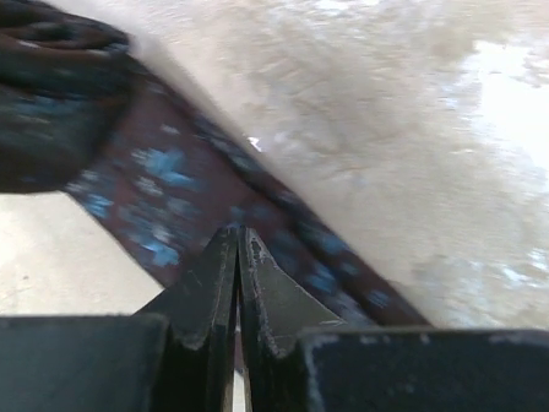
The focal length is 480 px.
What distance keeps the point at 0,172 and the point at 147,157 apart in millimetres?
47

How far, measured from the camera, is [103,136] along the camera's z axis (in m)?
0.157

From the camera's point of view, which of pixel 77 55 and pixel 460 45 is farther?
pixel 460 45

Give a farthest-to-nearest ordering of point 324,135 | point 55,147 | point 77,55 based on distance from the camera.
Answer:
point 324,135, point 55,147, point 77,55

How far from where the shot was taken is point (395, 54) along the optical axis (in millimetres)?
152

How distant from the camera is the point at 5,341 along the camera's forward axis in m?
0.032

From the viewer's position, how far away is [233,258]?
0.117 meters

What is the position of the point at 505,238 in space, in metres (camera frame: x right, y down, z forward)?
(0.072, 0.010, 0.155)

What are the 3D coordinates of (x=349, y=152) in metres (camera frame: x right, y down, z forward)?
(0.025, -0.018, 0.163)

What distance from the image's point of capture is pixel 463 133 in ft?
0.497

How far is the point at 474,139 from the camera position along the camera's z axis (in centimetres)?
15.1

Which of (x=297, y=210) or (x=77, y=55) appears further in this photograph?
(x=297, y=210)

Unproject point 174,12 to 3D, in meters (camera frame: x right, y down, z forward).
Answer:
(-0.036, -0.070, 0.169)

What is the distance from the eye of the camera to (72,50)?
0.405 ft

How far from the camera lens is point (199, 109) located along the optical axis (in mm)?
174

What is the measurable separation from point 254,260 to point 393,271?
6.9 centimetres

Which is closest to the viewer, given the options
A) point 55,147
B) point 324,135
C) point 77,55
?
point 77,55

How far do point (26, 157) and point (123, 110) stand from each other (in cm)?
3.4

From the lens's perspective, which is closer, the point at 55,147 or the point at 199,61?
the point at 55,147

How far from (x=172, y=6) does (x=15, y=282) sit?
0.146 metres

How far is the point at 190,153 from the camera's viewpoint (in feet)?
0.541
